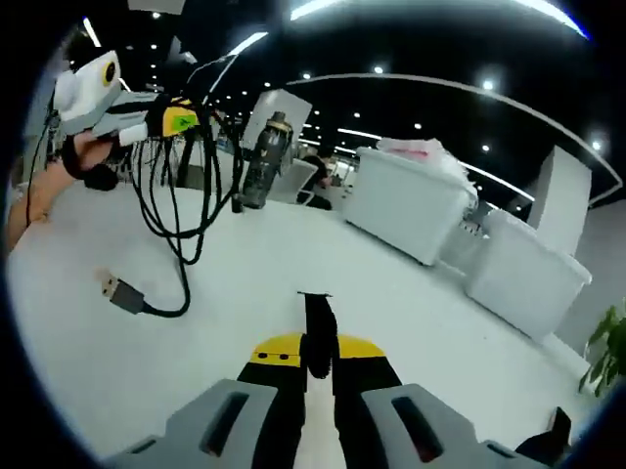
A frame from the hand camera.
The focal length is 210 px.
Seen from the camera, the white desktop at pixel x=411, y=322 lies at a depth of 252 mm.
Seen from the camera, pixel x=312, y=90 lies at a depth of 4088 mm.
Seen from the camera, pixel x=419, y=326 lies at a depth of 249 mm.
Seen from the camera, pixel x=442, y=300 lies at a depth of 376 mm.
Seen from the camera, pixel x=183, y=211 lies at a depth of 308 mm.
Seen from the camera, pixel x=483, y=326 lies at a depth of 307 mm.
